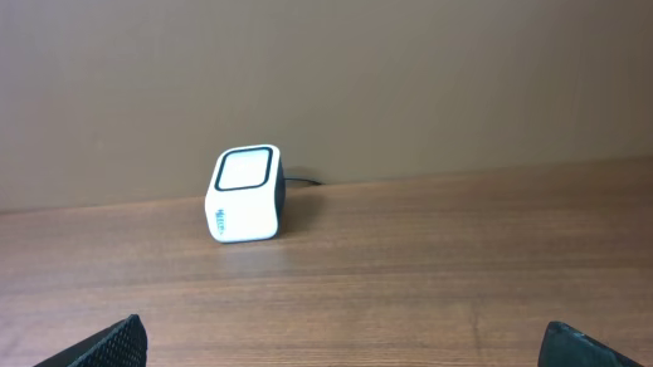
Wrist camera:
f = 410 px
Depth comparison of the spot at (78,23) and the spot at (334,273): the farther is the spot at (78,23).
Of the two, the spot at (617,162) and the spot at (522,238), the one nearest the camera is the spot at (522,238).
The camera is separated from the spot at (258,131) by 63.0 cm.
